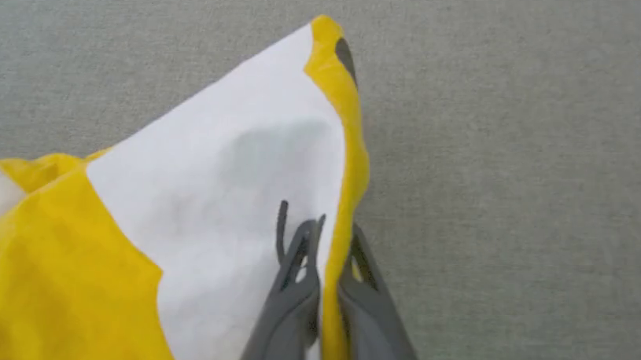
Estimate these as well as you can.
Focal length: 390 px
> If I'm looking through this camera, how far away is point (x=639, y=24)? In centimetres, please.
21.2 centimetres or so.
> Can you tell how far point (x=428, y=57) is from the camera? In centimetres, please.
Maybe 20.4 centimetres.
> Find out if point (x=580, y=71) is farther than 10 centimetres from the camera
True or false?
true
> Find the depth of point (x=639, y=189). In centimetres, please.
Looks like 16.5 centimetres.
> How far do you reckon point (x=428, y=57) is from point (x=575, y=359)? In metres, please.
About 0.151 metres apart.
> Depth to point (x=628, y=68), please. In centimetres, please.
That's 19.6 centimetres.
